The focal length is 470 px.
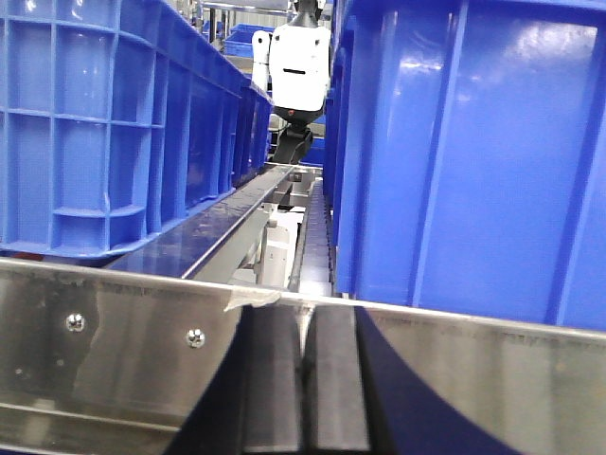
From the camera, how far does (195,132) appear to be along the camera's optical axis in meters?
0.44

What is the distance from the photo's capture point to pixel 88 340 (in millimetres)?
236

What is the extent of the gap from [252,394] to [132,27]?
0.808 ft

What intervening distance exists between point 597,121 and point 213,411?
0.679 ft

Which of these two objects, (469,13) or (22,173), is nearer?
(469,13)

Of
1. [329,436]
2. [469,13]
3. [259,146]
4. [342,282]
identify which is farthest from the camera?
[259,146]

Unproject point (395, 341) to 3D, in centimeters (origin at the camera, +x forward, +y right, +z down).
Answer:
(22.9, 4.6, 6.3)

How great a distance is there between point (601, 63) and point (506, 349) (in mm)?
135

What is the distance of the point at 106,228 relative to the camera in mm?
264

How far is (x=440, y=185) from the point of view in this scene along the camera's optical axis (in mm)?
228

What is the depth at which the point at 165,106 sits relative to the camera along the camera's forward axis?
1.043 feet

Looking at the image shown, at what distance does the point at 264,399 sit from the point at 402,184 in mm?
168

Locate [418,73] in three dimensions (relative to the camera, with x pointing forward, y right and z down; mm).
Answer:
(221, 55, -66)

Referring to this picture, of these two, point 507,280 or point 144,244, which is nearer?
point 507,280

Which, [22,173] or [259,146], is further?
[259,146]

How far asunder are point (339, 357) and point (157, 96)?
0.856 feet

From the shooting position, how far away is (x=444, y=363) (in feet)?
0.73

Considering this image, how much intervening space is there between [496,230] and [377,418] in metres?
0.18

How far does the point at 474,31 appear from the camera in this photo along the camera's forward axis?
210 mm

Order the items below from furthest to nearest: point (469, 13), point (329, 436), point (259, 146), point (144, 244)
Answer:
point (259, 146), point (144, 244), point (469, 13), point (329, 436)

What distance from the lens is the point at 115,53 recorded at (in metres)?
0.26

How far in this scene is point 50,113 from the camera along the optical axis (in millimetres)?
251

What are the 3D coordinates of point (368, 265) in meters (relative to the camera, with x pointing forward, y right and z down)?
(0.242, 0.035, 0.027)
